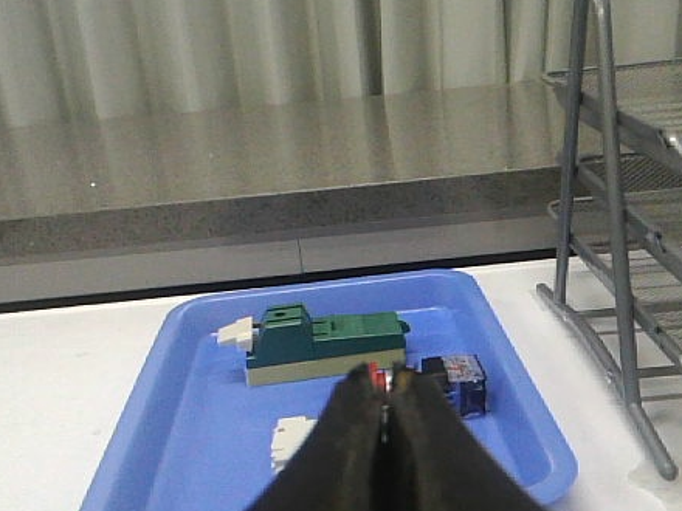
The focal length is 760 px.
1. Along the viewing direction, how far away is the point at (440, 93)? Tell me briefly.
Looks like 124.1 cm.
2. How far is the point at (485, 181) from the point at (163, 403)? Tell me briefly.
Estimated: 36.8 cm.
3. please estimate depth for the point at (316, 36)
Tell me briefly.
Around 129.6 cm.
